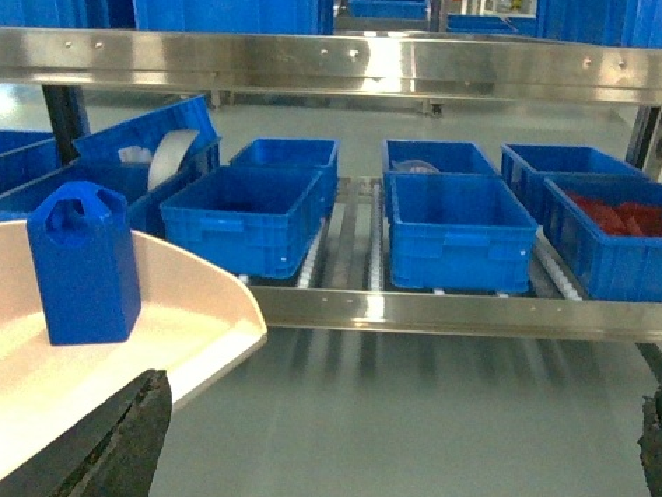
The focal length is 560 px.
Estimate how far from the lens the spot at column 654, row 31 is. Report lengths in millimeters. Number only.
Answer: 981
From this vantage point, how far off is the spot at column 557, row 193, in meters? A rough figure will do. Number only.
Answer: 1.51
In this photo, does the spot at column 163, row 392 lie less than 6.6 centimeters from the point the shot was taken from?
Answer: no
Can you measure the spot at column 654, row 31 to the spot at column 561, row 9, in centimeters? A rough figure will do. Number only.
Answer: 49
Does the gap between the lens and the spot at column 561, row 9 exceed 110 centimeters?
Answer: yes
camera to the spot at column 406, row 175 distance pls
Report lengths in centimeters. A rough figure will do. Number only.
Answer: 162
